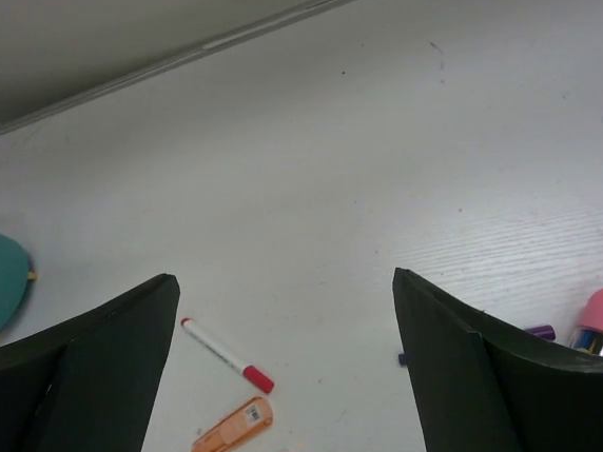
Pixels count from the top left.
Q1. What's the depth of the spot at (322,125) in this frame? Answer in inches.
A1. Somewhere near 19 in.

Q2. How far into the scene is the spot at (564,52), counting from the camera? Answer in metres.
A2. I'd say 0.42 m.

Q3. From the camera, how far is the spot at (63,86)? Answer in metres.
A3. Maybe 0.72 m.

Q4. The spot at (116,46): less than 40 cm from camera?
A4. no

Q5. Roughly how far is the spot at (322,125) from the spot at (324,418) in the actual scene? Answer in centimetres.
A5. Close to 31 cm.

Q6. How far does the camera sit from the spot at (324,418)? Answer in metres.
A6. I'd estimate 0.36 m.

